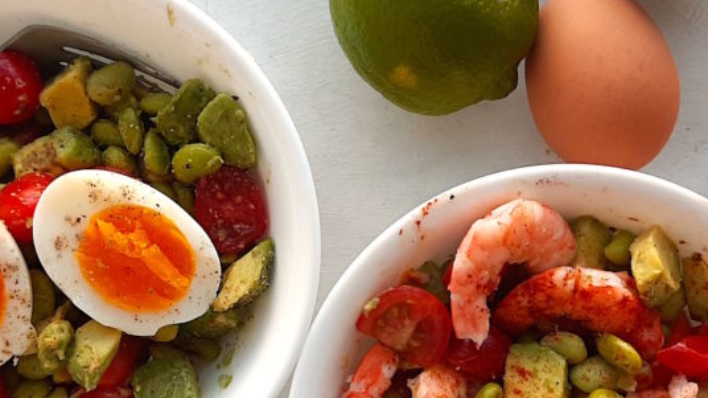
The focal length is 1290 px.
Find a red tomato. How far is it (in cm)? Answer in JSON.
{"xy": [408, 323], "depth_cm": 34.8}
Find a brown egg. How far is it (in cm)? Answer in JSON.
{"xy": [601, 78], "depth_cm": 36.5}
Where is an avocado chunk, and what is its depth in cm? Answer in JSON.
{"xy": [536, 392], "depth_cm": 35.0}
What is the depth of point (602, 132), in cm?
36.8
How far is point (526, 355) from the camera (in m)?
0.353
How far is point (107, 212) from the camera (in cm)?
35.8
